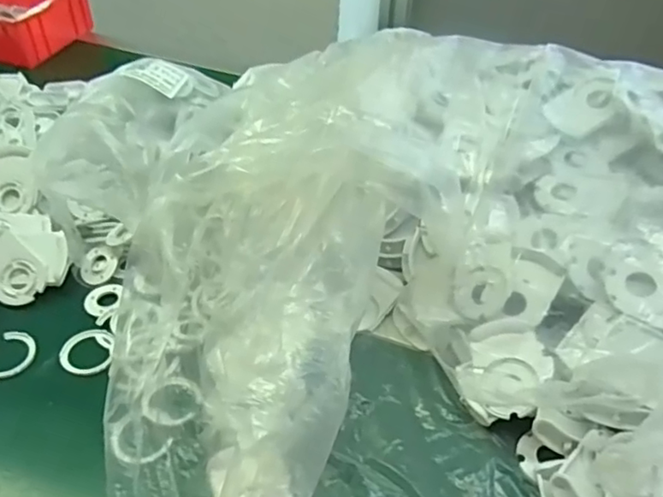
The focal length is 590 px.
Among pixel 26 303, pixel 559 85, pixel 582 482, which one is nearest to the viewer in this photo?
pixel 582 482

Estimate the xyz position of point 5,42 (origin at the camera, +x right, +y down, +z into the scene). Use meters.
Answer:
(-0.548, -0.344, 0.996)

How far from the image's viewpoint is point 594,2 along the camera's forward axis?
2.04 m

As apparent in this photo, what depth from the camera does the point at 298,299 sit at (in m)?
0.48

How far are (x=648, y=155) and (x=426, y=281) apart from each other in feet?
0.85

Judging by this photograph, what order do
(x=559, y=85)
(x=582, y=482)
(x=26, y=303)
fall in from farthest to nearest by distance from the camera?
1. (x=559, y=85)
2. (x=26, y=303)
3. (x=582, y=482)

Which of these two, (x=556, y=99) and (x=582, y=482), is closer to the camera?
(x=582, y=482)

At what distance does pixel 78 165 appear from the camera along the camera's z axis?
625mm

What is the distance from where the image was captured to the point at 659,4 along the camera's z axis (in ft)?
6.52

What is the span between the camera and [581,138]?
0.62 m

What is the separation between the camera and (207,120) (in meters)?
0.59

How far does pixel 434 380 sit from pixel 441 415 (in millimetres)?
39

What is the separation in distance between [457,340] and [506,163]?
185 mm

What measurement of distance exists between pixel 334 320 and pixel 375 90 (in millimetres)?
240

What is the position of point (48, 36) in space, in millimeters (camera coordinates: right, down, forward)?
(-499, -371, 1045)

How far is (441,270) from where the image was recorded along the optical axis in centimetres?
58.2

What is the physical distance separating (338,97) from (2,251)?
0.38 metres

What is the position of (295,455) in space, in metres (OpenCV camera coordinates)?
(-0.028, 0.161, 0.449)

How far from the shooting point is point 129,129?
646 mm

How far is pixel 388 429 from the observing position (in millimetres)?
509

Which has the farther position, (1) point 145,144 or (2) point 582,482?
(1) point 145,144

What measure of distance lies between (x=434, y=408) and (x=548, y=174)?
0.27m

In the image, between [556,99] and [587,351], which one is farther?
[556,99]
